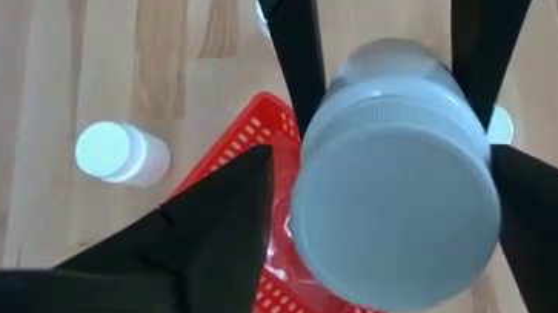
(1) Is the white bottle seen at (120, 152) too wide for the robot's fingers, which open to 77mm?
Solution: No
(2) To get the white bottle to the horizontal middle of the wrist-camera image, which way does it need to be moved sideways?
Solution: Right
